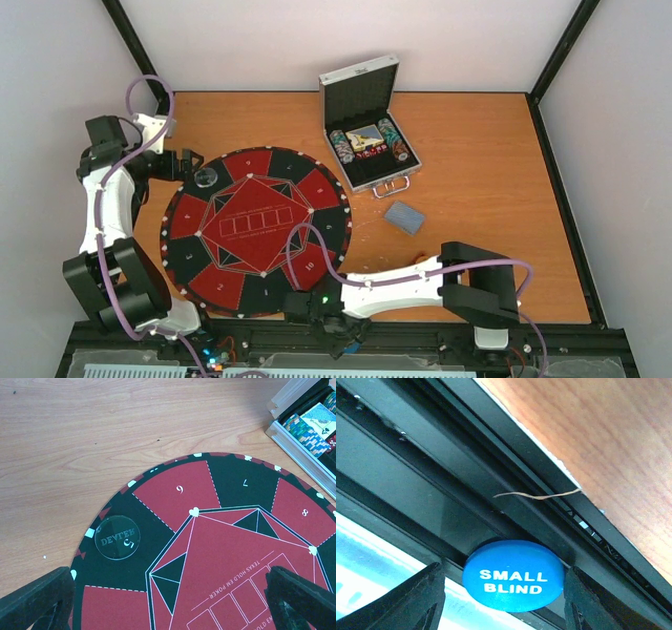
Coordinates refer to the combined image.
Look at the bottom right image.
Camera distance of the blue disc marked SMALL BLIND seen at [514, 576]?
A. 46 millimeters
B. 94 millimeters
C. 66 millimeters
B
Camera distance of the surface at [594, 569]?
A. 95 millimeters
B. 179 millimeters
A
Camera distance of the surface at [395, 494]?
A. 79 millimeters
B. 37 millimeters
A
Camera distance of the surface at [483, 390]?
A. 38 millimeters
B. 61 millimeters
B
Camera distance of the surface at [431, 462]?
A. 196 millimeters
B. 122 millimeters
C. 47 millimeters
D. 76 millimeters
D
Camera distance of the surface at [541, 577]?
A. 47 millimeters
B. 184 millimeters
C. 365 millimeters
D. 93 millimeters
D
